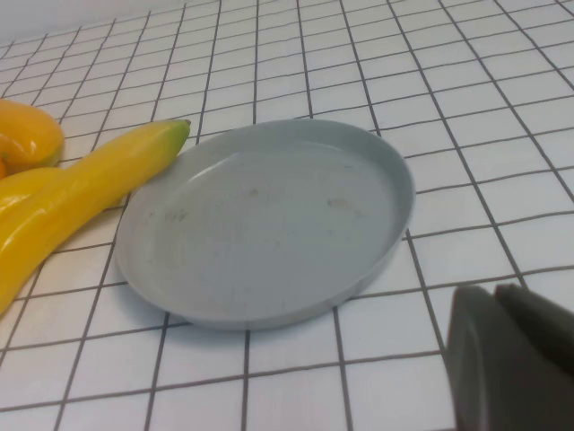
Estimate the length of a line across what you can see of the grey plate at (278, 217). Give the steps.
Actual span ≈ 17.8 cm
Opposite edges: (117, 260), (413, 191)
Apparent span = √((413 - 117)² + (260 - 191)²) = 304 px
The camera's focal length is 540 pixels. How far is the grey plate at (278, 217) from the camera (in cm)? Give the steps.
Depth = focal length × actual span / apparent span = 540 × 17.8 / 304 = 31.6 cm
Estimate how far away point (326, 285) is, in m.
0.292
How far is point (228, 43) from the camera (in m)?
0.577
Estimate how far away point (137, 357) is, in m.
0.284
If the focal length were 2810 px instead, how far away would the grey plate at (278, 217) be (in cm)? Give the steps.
Depth = focal length × actual span / apparent span = 2810 × 17.8 / 304 = 164.5 cm
